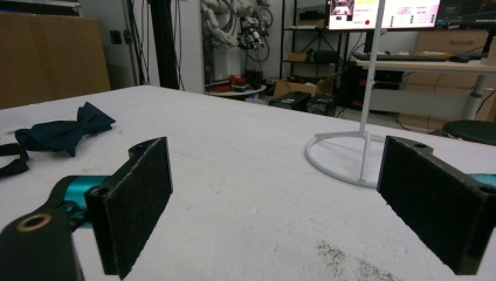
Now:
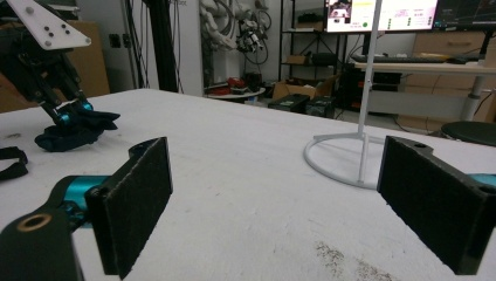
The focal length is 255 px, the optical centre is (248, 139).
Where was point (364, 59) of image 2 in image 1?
[366, 56]
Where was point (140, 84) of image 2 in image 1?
[141, 81]
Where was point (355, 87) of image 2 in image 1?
[356, 85]
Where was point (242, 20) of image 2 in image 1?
[244, 17]
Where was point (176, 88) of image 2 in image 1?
[177, 85]
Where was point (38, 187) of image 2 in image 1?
[38, 184]
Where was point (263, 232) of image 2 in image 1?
[264, 230]
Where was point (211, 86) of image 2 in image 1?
[212, 83]
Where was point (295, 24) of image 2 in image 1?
[296, 21]
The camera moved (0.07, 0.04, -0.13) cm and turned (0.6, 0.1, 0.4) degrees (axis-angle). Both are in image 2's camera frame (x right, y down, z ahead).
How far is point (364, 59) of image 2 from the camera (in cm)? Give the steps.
Same point in image 1: (366, 56)
Lens distortion: small
With the camera's turn undone = (366, 56) rotated by (-0.6, -0.1, -0.4) degrees = (364, 58)
Shift in y = 58 - 59 = -1 px, too small to triangulate
Estimated depth ≈ 142.8 cm
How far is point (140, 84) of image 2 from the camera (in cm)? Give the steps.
Same point in image 1: (141, 81)
Lens distortion: small
With the camera's turn undone = (141, 81) rotated by (-0.6, -0.1, -0.4) degrees = (140, 85)
Shift in y = 85 - 84 = 1 px, too small to triangulate
Estimated depth ≈ 141.7 cm
